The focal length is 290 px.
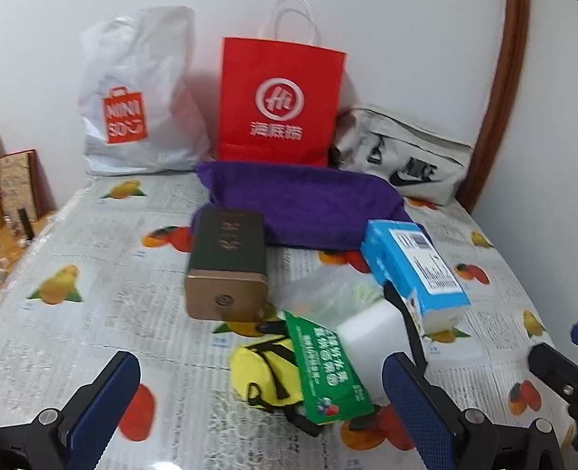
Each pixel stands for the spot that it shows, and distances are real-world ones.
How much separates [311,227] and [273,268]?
0.076 metres

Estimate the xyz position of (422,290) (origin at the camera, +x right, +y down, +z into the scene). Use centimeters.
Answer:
(15.1, 5.8, 29.9)

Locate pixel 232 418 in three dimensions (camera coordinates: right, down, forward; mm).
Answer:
(-45, 153, 205)

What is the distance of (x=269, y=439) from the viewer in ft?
0.644

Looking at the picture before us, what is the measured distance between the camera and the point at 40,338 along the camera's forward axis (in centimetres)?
21.0

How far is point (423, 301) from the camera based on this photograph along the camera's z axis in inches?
11.31

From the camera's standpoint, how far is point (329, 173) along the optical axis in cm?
57.2

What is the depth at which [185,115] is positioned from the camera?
1.560ft

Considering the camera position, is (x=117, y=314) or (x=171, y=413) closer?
(x=171, y=413)

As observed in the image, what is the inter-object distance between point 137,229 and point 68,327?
0.186m

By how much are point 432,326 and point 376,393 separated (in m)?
0.134

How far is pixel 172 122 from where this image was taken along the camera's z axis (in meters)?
0.450

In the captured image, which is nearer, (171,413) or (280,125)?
(171,413)

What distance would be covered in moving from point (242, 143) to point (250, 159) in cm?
4.0

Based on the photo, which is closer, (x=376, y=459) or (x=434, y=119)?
(x=376, y=459)

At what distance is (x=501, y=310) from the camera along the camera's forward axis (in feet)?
1.272

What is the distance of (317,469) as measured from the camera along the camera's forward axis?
17.9cm
